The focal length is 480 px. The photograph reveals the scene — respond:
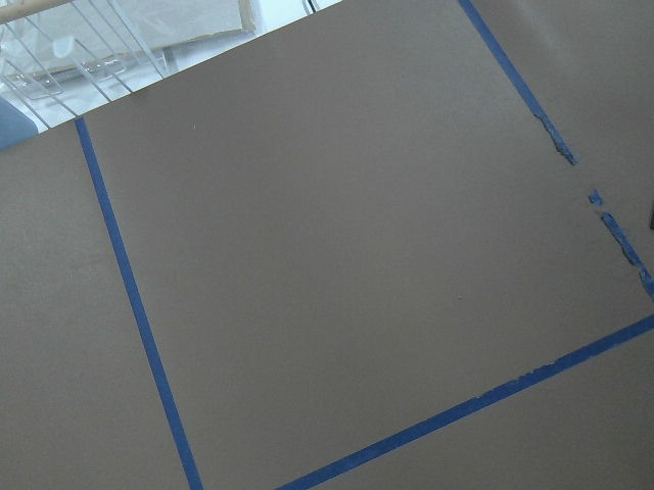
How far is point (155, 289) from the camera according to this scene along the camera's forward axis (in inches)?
16.90

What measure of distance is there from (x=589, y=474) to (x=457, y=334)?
14.0 centimetres

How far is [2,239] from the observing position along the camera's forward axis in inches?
17.94

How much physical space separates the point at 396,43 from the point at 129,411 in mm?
422

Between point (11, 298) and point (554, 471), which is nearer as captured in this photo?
point (554, 471)

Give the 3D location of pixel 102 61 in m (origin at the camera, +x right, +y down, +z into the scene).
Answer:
(-0.266, -0.221, 0.562)

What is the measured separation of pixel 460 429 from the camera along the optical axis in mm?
376

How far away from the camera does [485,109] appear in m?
0.44

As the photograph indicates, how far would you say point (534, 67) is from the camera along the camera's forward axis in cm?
45.0

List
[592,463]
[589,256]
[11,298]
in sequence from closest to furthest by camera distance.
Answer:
[592,463]
[589,256]
[11,298]

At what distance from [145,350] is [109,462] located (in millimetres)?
94

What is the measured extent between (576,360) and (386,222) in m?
0.19

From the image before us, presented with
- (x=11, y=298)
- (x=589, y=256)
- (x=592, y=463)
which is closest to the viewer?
(x=592, y=463)

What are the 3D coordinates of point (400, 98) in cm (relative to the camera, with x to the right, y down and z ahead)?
(6.9, -14.3, 45.5)

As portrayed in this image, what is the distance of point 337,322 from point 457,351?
0.10 metres

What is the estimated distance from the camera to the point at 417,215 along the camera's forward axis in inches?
16.69

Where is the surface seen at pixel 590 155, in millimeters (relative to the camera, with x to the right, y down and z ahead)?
(234, -82, 423)

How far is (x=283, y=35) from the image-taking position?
486 millimetres

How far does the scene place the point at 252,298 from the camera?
0.42 m

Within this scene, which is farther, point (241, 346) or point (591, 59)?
point (591, 59)

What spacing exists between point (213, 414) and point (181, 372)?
0.05m

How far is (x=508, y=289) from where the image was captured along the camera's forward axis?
1.312ft

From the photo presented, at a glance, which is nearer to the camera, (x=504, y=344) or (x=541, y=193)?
(x=504, y=344)
